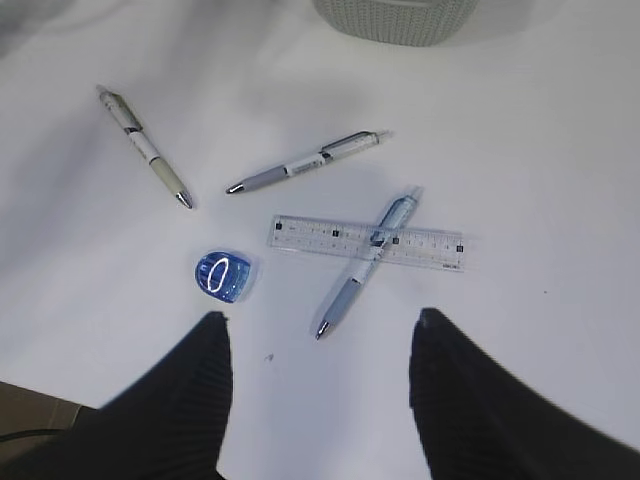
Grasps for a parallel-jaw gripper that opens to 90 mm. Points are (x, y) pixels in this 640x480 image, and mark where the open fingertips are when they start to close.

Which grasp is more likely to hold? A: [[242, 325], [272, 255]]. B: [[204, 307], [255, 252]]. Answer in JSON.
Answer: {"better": "B", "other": "misses"}

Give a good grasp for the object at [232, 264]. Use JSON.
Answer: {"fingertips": [[210, 310], [237, 243]]}

